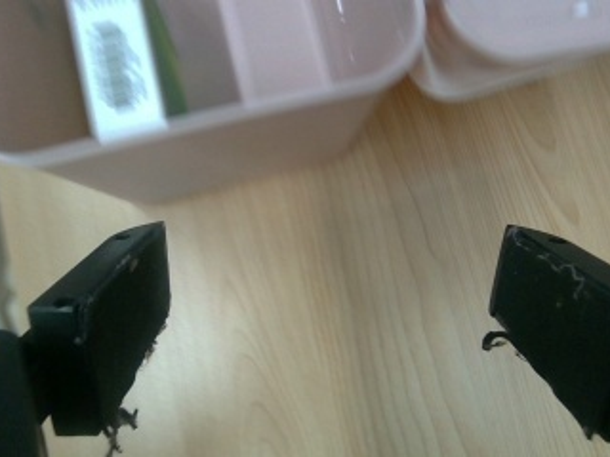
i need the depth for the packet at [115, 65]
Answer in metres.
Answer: Its depth is about 0.163 m.
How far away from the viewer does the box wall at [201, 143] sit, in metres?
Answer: Roughly 0.151 m from the viewpoint.
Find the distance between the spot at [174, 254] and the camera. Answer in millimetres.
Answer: I'd estimate 253 mm.
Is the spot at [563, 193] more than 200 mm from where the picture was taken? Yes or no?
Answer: Yes
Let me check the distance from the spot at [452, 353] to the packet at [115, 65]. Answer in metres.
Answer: Roughly 0.239 m in a straight line.
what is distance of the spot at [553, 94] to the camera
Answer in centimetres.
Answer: The depth is 27.6 cm.
